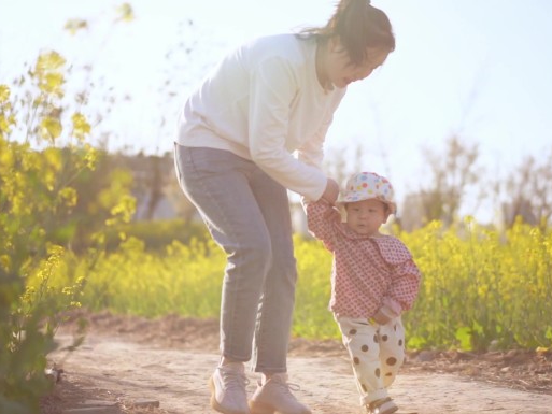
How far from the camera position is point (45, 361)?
122 inches

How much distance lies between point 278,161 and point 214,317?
6.56m

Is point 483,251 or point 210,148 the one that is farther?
point 483,251

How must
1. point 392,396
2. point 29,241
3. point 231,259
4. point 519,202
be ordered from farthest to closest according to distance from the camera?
point 519,202 → point 392,396 → point 231,259 → point 29,241

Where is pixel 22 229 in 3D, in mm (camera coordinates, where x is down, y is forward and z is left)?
(74, 3214, 830)

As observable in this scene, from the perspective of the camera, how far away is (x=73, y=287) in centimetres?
390

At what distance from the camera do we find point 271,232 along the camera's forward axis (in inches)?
157

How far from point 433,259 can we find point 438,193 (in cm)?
1559

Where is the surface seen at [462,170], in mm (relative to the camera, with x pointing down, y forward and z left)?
(-899, 23948, -4576)

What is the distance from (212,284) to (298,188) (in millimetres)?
7589

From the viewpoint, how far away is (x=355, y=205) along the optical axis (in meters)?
4.29

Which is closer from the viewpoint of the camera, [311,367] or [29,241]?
[29,241]

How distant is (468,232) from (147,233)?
48.0ft

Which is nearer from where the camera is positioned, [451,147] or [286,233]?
[286,233]

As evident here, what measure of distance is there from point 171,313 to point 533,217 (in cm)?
1278

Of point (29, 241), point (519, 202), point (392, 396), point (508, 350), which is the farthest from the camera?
point (519, 202)

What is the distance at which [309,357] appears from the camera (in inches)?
283

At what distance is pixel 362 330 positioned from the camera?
13.6ft

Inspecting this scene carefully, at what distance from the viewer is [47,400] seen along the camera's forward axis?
428 cm

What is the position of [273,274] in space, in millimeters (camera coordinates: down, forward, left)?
(278, 4009, 9)

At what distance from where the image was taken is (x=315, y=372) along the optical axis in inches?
242

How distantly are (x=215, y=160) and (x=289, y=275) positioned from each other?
58 cm

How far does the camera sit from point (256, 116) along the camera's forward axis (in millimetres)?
3725
